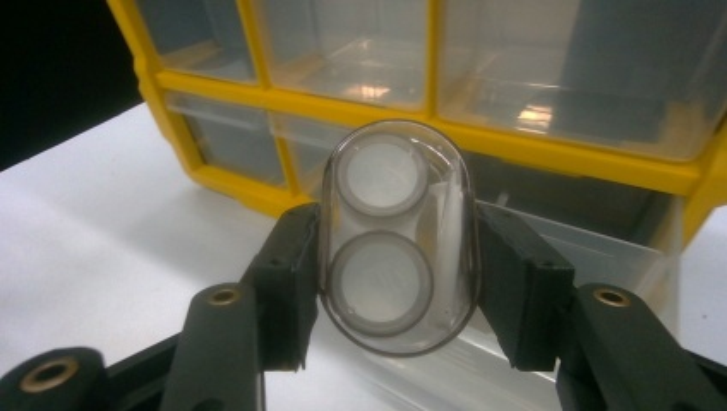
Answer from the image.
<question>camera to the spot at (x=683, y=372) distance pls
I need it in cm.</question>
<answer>4.9</answer>
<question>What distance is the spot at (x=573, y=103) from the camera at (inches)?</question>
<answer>6.4</answer>
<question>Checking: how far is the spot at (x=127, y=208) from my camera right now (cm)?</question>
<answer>36.8</answer>
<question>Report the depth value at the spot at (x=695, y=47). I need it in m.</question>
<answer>0.132</answer>
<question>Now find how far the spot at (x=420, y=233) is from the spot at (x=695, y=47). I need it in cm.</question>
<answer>13.2</answer>
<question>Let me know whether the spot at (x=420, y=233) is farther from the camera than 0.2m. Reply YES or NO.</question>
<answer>NO.</answer>
